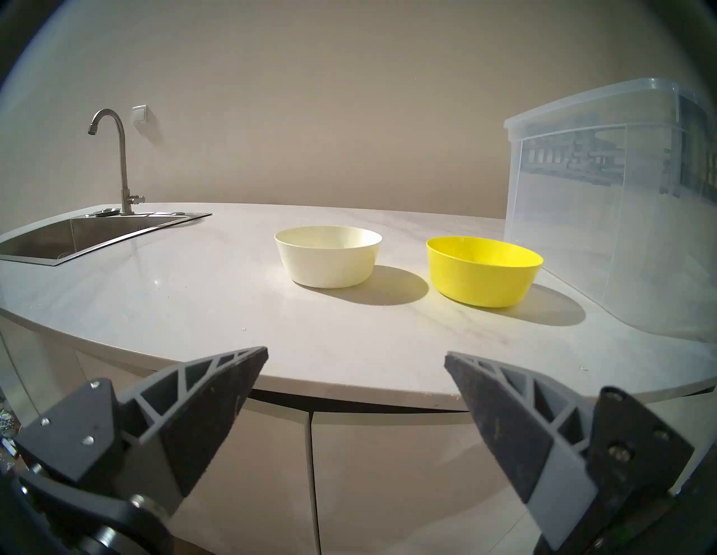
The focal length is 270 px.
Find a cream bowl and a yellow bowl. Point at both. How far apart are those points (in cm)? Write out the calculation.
Cream bowl: pixel (327, 257), depth ≈ 25.3 cm
Yellow bowl: pixel (474, 270), depth ≈ 23.5 cm
Gap in the image plane ≈ 13.1 cm
Depth gap = 25.3 − 23.5 = 1.8 cm
Straight-line distance = √(gap in the image plane² + depth gap²) = √(13.1² + 1.8²) = 13.2 cm
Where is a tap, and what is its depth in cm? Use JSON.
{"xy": [128, 199], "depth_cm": 67.9}
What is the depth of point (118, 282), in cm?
27.0
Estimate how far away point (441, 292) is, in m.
0.280
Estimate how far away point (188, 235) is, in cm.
48.5
